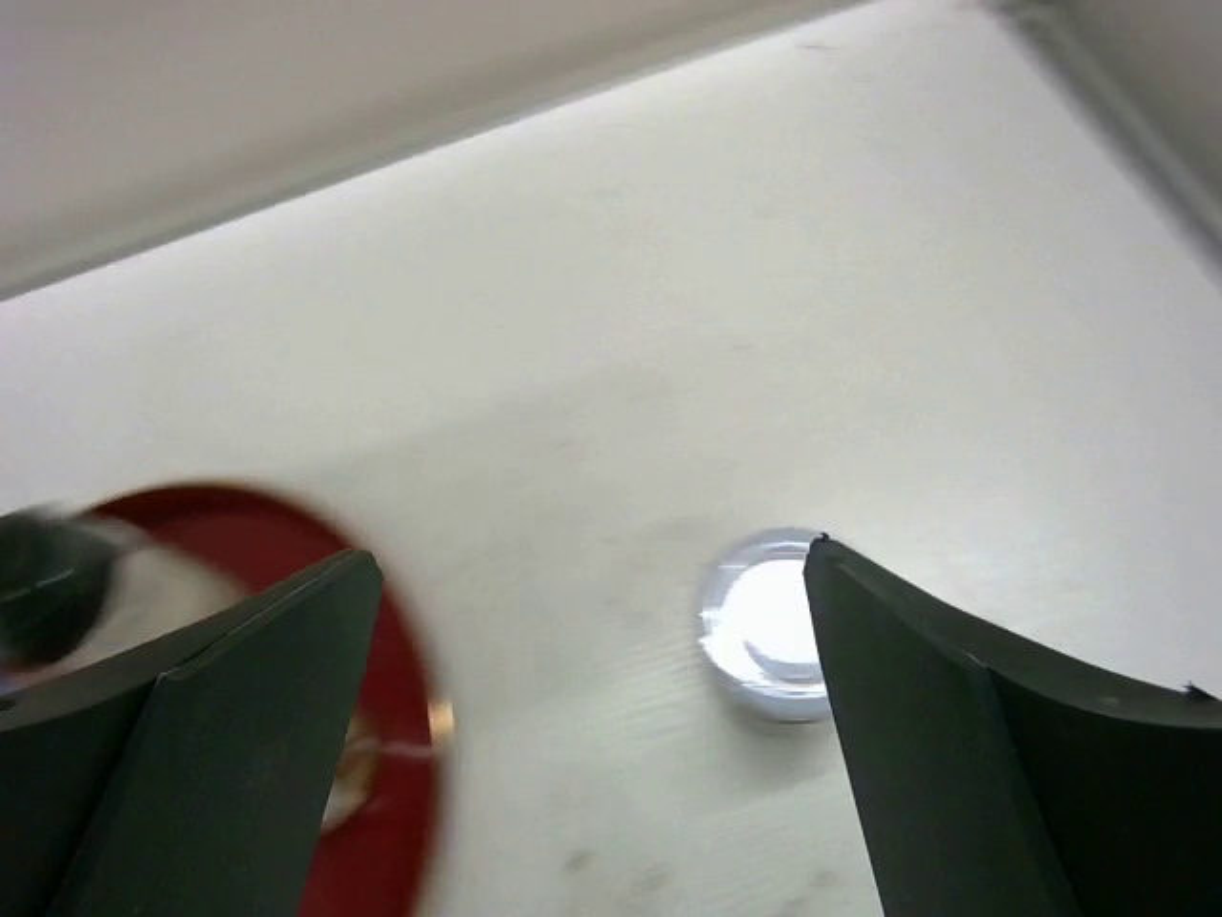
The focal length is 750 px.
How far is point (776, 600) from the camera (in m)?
0.237
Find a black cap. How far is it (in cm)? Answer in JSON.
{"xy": [58, 564], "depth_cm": 27.5}
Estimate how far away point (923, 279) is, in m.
0.387
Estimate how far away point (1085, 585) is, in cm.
31.5
